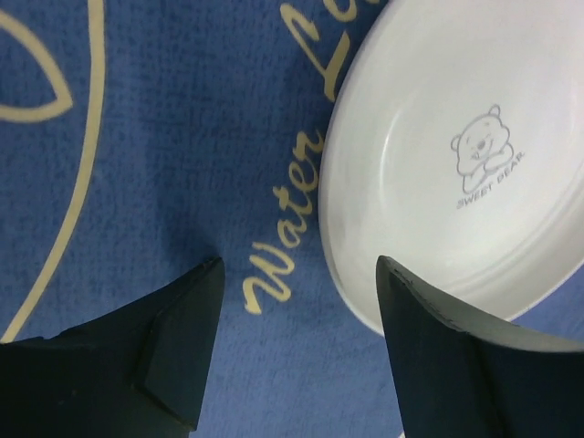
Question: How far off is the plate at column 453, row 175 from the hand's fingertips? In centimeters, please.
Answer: 8.8 cm

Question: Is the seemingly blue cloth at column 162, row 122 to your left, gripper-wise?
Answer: yes

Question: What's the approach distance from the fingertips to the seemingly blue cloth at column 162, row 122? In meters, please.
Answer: 0.018 m

